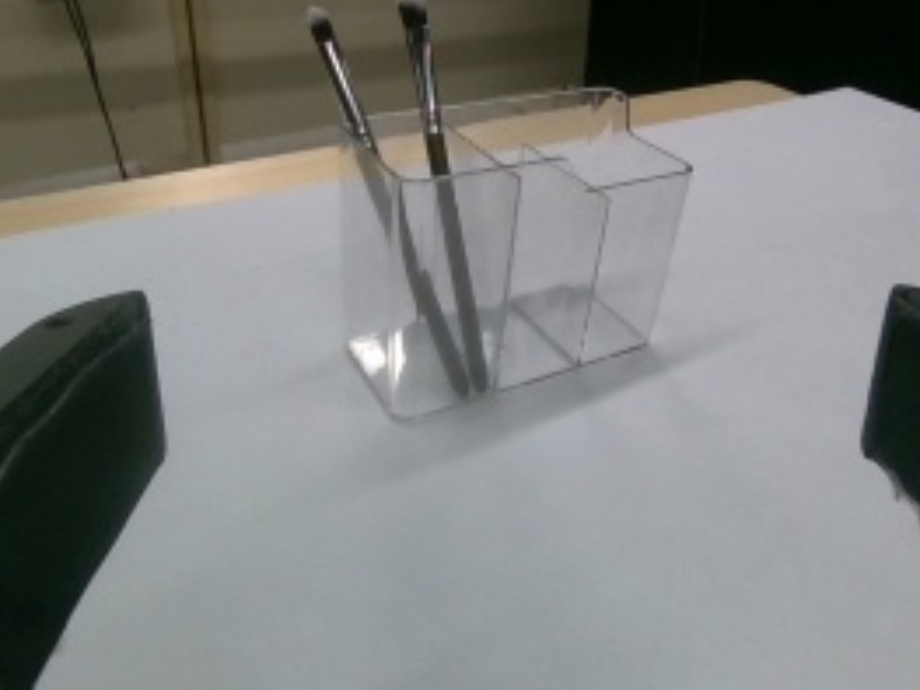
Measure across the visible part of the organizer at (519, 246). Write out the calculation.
Real size ~ 11.3 cm
Edges: (497, 99), (534, 377)
Size in the image = sqrt((534 - 497)**2 + (377 - 99)**2) = 280 px
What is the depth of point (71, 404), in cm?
7.2
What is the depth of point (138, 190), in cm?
49.2
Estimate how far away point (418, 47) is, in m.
0.285
